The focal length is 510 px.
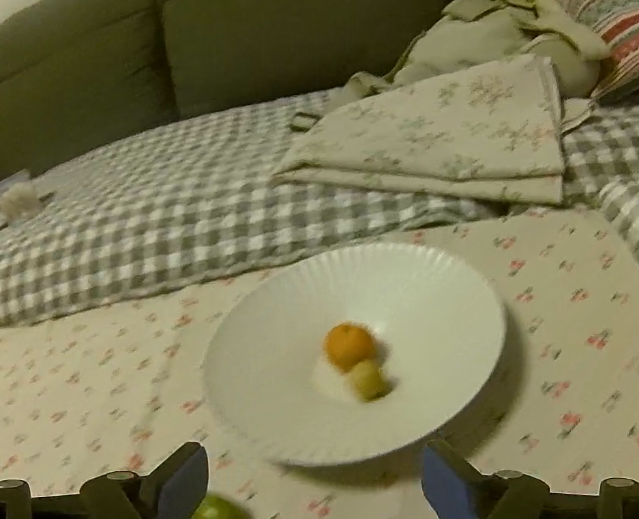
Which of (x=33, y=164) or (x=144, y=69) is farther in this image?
(x=33, y=164)

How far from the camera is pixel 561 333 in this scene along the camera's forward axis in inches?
12.69

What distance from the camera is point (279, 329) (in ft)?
1.300

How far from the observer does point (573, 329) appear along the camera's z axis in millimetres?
320

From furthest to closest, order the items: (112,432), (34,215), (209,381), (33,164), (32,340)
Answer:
(33,164)
(34,215)
(32,340)
(112,432)
(209,381)

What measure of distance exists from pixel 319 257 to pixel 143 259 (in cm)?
21.7

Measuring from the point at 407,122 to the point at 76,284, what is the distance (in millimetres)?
439

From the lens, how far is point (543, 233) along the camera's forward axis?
0.411 m

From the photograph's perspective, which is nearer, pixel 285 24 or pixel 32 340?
pixel 32 340

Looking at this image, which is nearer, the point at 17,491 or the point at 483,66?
the point at 17,491

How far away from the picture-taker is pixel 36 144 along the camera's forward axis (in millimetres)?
1044

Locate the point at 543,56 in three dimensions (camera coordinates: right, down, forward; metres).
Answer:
(0.259, -0.245, 0.525)

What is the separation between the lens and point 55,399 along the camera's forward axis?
17.08 inches

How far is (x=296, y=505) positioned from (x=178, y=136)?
745 mm

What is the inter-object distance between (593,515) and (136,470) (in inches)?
13.46

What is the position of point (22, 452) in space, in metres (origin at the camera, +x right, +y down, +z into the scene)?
(-0.273, 0.168, 0.383)

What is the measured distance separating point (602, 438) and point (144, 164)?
0.744 metres

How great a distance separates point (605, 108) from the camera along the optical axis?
0.523 meters

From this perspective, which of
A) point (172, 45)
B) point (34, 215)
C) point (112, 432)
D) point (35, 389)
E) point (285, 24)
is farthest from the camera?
point (172, 45)

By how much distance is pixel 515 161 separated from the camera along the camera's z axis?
46.8 centimetres

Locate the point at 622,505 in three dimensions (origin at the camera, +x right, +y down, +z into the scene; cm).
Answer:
(5.4, 4.2, 7.1)

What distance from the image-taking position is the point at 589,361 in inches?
11.60

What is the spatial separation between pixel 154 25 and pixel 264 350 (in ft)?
2.894
